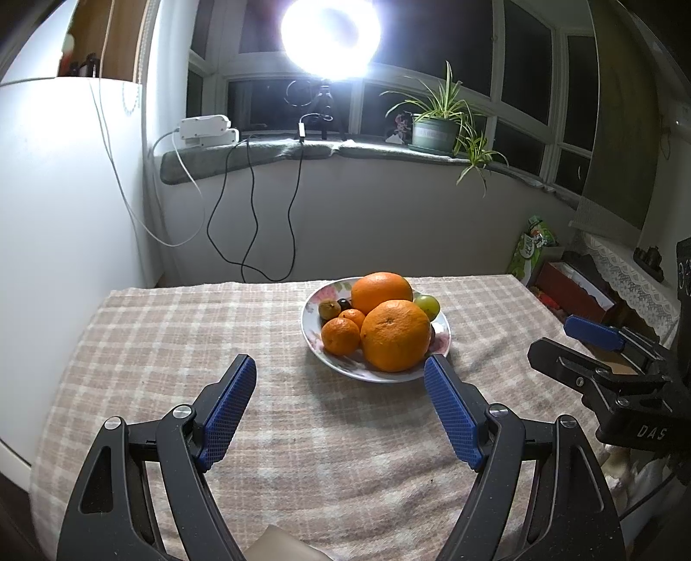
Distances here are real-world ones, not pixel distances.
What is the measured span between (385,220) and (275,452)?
616mm

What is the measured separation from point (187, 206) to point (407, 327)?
58.0 cm

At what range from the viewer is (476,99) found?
1147 mm

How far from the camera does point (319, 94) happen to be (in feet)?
1.94

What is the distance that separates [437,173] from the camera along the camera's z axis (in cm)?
63.9

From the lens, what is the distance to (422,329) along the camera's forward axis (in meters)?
0.24

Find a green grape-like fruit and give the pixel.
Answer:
(427, 304)

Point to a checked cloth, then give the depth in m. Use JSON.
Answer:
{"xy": [181, 345], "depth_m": 0.281}

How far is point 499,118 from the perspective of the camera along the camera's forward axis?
1.23 m

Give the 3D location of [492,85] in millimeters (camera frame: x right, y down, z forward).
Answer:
(964, -1278, 1109)

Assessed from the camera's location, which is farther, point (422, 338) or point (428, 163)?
point (428, 163)

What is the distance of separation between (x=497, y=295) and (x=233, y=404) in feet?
1.56

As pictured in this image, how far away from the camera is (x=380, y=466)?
0.19 metres

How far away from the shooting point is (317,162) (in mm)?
567

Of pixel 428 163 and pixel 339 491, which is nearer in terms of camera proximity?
pixel 339 491

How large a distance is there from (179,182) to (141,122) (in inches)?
7.80

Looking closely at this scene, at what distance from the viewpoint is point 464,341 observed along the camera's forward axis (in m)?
0.33

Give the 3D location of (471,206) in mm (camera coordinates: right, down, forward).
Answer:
(397, -245, 716)

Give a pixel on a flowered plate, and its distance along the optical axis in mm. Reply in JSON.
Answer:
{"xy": [441, 341], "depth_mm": 288}

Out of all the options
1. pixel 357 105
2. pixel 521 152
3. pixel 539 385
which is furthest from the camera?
pixel 521 152
